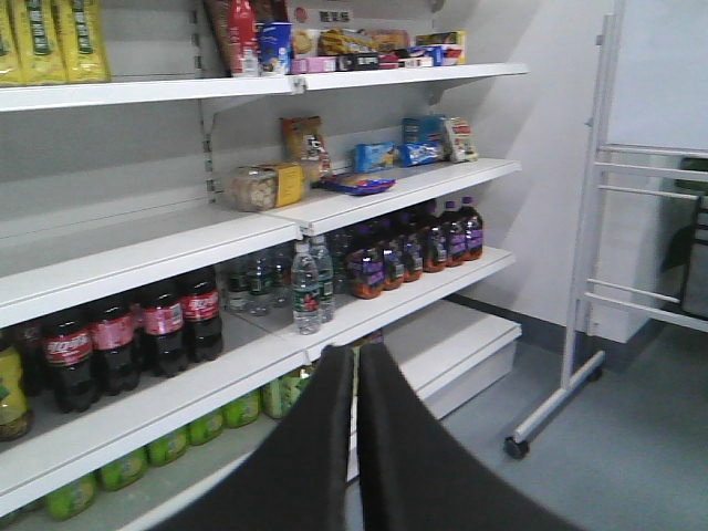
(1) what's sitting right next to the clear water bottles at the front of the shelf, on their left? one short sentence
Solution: The dark cola bottles with red labels are to the left of the clear water bottles.
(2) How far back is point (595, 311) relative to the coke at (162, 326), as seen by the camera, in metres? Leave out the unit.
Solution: 0.76
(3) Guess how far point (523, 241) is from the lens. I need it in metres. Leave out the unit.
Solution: 1.98
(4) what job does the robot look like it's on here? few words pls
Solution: Picking or stocking shelf items
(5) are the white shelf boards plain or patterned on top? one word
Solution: Plain
